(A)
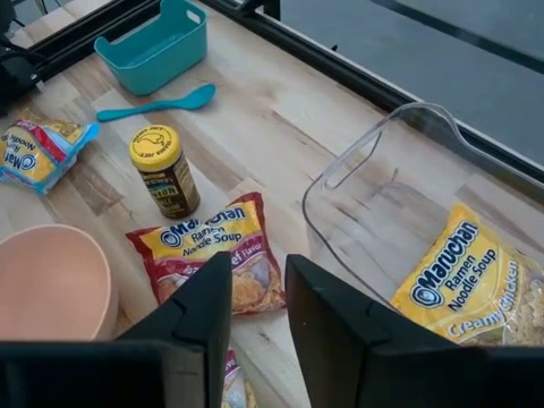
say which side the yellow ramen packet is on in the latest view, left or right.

Right

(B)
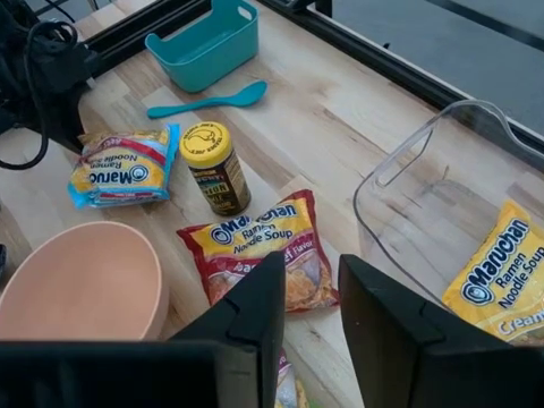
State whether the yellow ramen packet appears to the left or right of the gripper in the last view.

Right

